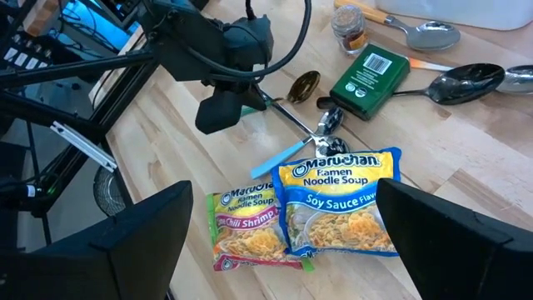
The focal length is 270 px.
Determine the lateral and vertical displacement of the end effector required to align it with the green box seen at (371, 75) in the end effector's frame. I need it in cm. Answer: To line the gripper up with the green box seen at (371, 75) in its own frame, it should move 11.8 cm to the right and 2.3 cm up.
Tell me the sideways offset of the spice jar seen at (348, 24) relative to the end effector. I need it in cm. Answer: Approximately 9.2 cm to the right.
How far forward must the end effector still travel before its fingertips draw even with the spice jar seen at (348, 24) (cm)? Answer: That'd be 27.4 cm.
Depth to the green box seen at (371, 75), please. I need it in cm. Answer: The camera is 32.7 cm from the green box seen at (371, 75).
